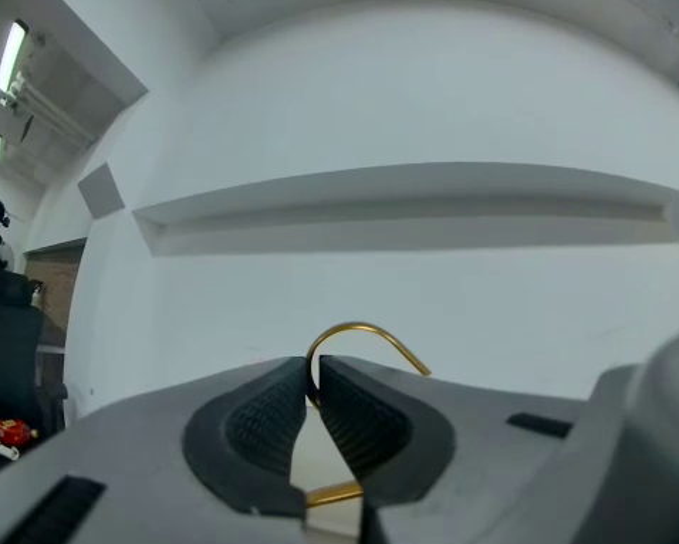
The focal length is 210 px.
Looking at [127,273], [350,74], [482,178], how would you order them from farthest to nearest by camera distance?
1. [127,273]
2. [350,74]
3. [482,178]

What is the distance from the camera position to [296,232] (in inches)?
24.65

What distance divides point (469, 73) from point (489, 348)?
2.679 feet

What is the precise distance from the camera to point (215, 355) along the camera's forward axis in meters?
0.583

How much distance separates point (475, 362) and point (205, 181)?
0.897 metres

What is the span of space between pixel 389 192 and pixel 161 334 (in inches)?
36.58

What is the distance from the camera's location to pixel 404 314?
523 mm

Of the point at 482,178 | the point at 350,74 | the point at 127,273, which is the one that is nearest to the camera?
the point at 482,178

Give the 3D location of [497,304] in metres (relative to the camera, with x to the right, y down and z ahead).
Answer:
(0.394, 0.088, 0.484)

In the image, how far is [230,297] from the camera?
61.8 centimetres

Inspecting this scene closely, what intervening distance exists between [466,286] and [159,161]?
3.929 feet

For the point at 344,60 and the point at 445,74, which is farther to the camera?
the point at 344,60

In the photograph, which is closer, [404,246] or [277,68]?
[404,246]

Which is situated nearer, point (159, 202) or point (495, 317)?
point (495, 317)

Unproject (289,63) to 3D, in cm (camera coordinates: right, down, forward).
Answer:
(-18.9, -89.2, 64.8)

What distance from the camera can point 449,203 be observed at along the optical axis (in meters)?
0.558

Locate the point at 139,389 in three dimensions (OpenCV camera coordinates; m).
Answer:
(-0.773, 0.509, 0.597)

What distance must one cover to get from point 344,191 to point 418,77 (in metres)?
0.458

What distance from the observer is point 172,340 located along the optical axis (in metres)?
0.623

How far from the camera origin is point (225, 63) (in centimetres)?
79.4

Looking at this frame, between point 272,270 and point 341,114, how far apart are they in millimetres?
500

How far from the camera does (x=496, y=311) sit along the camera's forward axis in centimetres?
48.2

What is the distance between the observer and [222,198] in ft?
1.858
